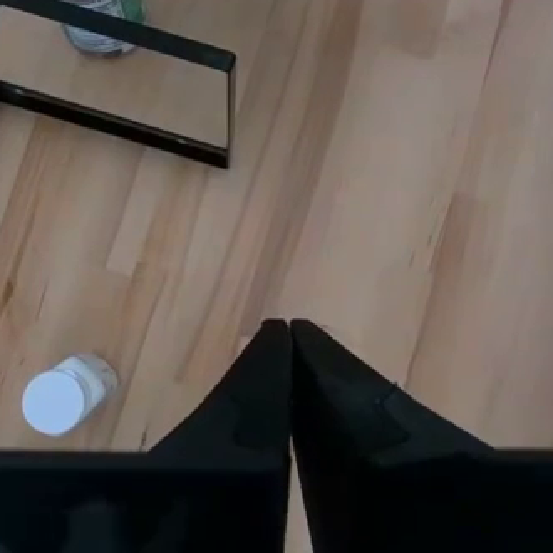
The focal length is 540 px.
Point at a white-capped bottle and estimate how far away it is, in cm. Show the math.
Location: (66, 394)
Edge pixels: (47, 369), (87, 416)
Size in the image = √((87 − 47)² + (416 − 369)²) = 62 px
Real size ≈ 3.9 cm
Distance from the camera = focal length × real size / size in the image = 540 × 3.9 / 62 = 34.0 cm
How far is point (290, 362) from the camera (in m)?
0.086
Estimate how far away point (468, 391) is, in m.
0.429
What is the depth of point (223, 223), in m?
0.437
